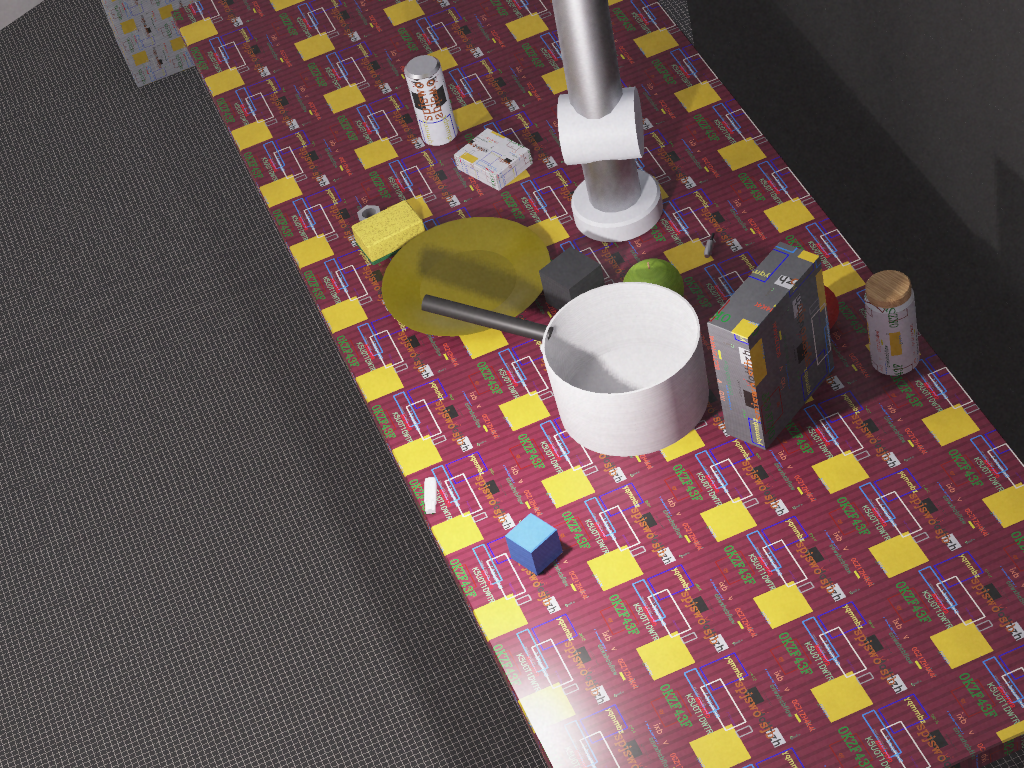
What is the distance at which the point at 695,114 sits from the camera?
3434 mm

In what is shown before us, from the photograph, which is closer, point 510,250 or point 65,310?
point 510,250

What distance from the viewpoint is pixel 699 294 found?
317.4 centimetres

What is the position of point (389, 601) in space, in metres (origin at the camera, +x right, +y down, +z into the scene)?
(-0.199, 0.353, 3.861)

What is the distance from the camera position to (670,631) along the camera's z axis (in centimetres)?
278.9

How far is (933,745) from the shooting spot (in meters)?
2.613

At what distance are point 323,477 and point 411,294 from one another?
2.895 ft

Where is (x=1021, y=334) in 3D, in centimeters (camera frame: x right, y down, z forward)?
(70.4, -6.8, 329.1)

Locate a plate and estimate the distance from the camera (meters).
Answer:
(465, 272), 3.284 meters

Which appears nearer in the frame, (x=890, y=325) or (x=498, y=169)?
(x=890, y=325)

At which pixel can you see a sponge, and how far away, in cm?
(387, 231), 332.3 cm

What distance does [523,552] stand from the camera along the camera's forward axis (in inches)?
113.03

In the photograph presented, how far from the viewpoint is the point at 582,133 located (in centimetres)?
316.3

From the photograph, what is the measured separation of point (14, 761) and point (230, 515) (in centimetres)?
56.3

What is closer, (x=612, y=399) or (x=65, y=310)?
(x=612, y=399)

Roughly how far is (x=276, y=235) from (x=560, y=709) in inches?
78.41

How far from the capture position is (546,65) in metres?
3.578

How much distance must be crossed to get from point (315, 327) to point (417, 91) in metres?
1.010

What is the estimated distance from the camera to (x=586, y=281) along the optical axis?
3.158m
